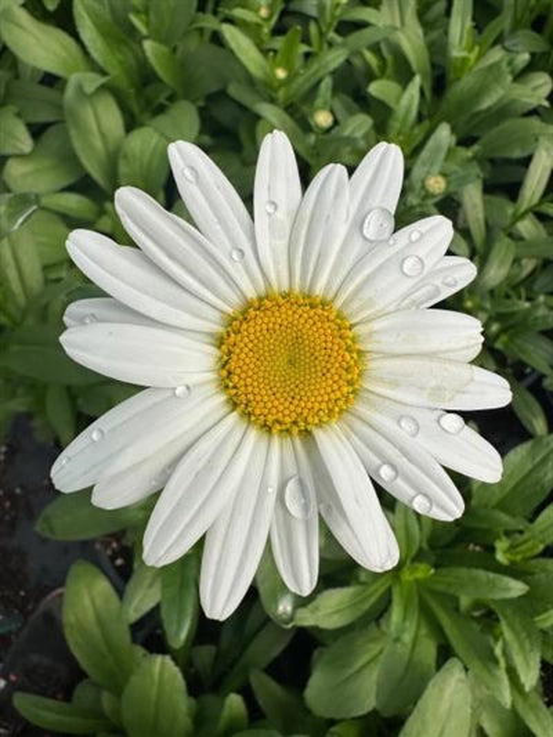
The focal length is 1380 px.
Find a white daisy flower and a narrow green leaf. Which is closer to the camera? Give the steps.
White daisy flower: pixel (277, 368), depth ≈ 22.1 cm
Narrow green leaf: pixel (97, 628), depth ≈ 29.0 cm
Comparison: 22.1 < 29.0
Closer to the camera: white daisy flower
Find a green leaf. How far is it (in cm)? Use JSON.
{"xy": [404, 653], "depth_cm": 27.1}
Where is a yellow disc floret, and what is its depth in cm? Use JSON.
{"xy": [289, 362], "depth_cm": 22.1}
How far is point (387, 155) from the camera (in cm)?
21.7
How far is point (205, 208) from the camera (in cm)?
21.2
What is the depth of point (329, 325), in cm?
22.4
